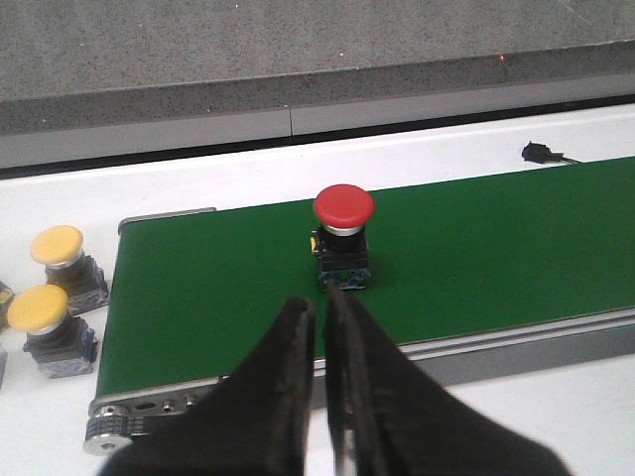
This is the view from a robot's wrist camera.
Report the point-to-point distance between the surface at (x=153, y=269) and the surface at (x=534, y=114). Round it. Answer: Roughly 51 cm.
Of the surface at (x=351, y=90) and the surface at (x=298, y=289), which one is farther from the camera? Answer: The surface at (x=351, y=90).
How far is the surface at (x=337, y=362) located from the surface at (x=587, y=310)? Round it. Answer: Roughly 30 cm.
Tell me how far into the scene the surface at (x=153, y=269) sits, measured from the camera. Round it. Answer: Roughly 37 cm.
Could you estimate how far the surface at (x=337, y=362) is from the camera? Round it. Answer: Roughly 10 cm.
